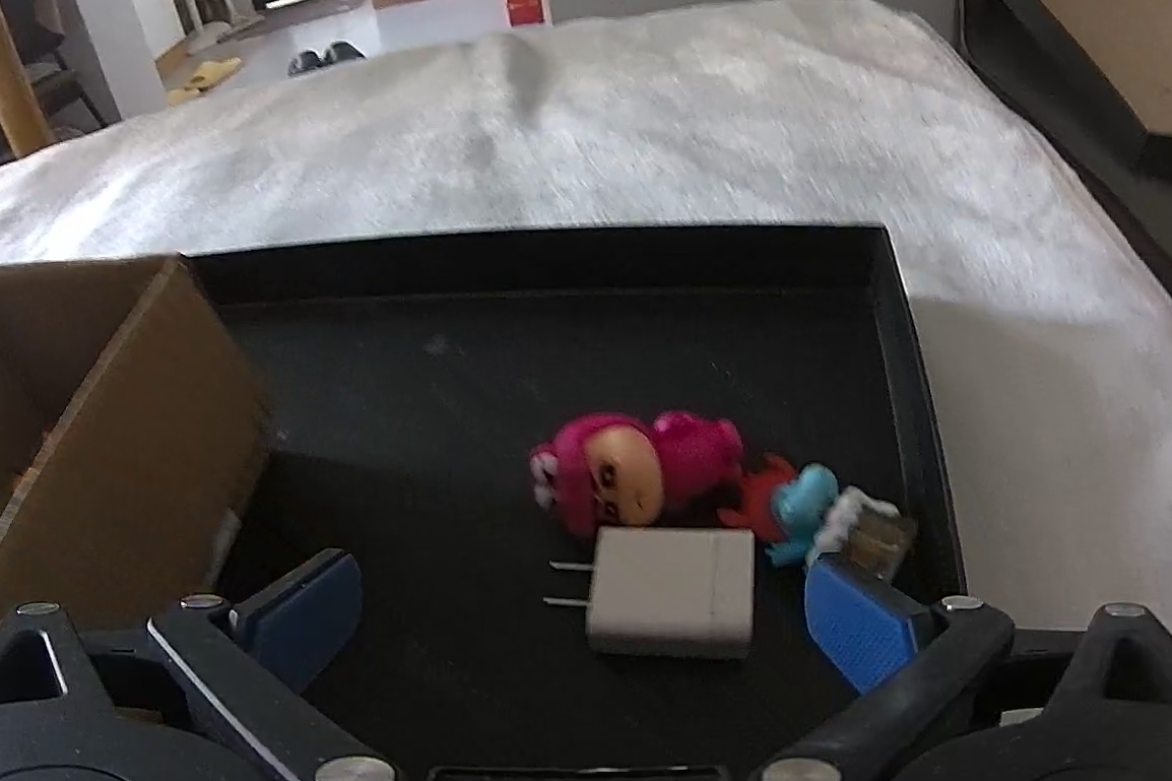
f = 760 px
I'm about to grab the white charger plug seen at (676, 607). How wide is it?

4.4 centimeters

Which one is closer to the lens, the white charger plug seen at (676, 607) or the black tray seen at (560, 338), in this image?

The white charger plug

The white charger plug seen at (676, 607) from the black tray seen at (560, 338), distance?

13.7 centimeters

